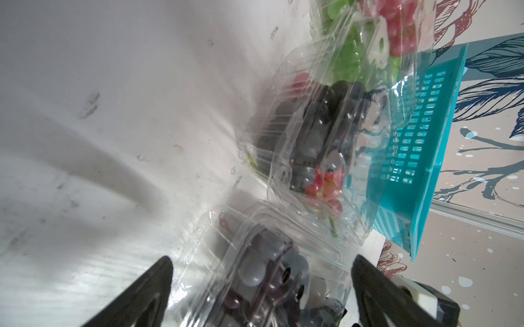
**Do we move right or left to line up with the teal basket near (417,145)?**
Right.

